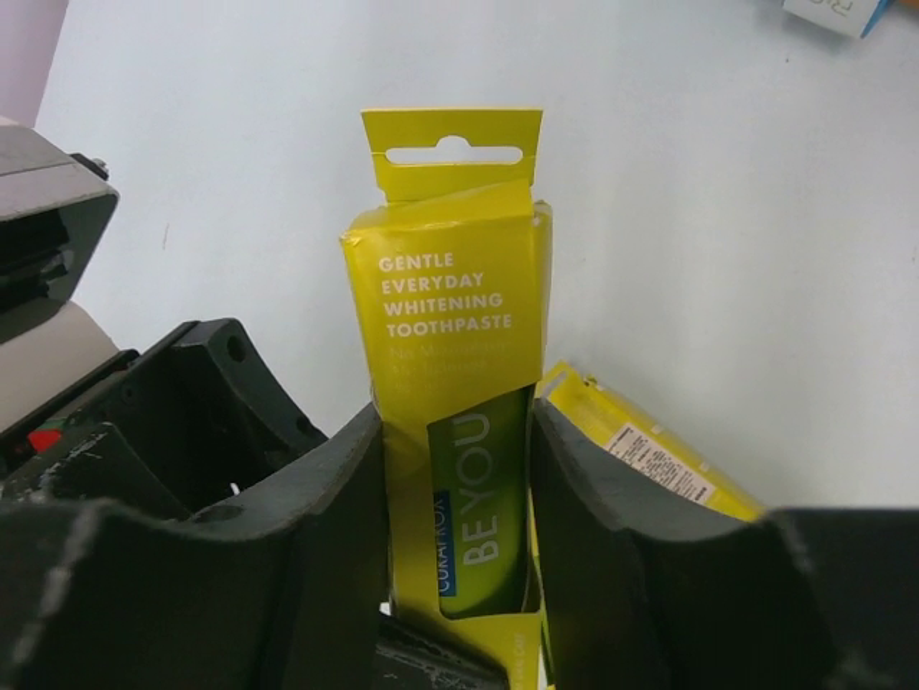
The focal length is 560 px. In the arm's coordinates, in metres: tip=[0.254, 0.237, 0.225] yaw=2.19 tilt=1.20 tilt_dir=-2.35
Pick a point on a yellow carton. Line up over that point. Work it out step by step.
Yellow carton: at (447, 302)
Going straight down, the gripper lands at: (461, 411)
Gap right in the picture ≈ 0.014 m (as if seen from straight overhead; perspective puts the point's pixel left of the landing spot)
Gap up in the picture ≈ 0.016 m
Picture right, in the arm's axes = (cos(yaw), sin(yaw)) = (cos(2.19), sin(2.19)) = (-0.580, 0.814)
Picture up, in the arm's axes = (-sin(yaw), cos(yaw)) = (-0.814, -0.580)
Move = gap right × picture right + gap up × picture up = 0.014 × (-0.580, 0.814) + 0.016 × (-0.814, -0.580) = (-0.021, 0.002) m
Goal = tip + move = (0.254, 0.237) + (-0.021, 0.002) = (0.233, 0.239) m
Length of the move = √((-0.021)² + 0.002²) = 0.021 m
Lined up already (within 0.02 m)? 0.021 ≥ 0.02, so no
